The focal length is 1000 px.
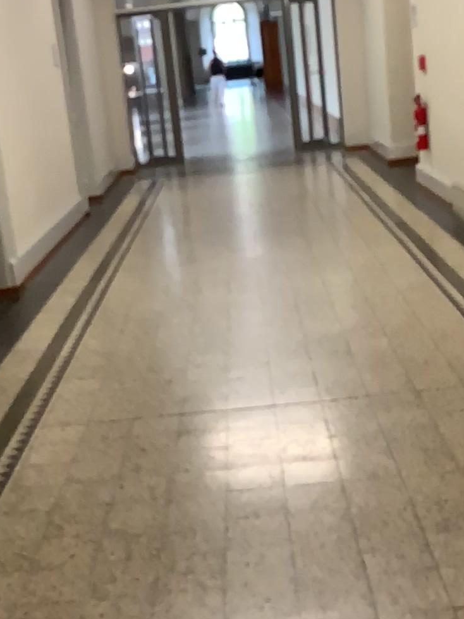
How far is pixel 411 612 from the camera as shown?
265 centimetres

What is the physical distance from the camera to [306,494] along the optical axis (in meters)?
3.39

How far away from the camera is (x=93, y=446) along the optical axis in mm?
3956

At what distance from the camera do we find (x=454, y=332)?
489 cm

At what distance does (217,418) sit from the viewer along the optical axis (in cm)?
413

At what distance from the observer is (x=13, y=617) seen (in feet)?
9.23

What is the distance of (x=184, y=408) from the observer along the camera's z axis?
427 cm

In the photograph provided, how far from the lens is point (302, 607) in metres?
2.73
